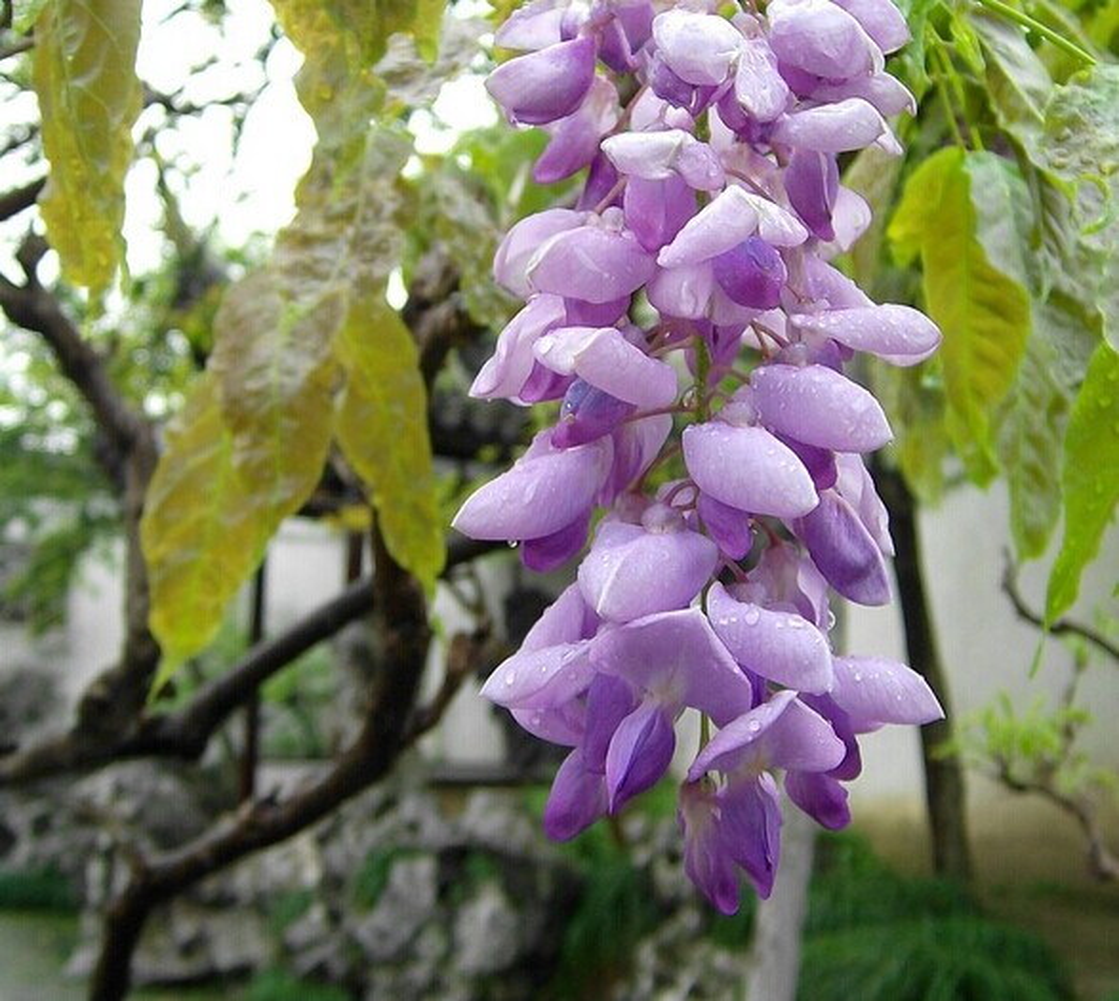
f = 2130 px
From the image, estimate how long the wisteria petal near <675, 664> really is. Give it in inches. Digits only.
0.9
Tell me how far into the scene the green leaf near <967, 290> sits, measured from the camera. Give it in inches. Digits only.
13.7
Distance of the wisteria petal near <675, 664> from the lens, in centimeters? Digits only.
29.0
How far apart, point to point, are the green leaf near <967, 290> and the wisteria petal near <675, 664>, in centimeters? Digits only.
9.5
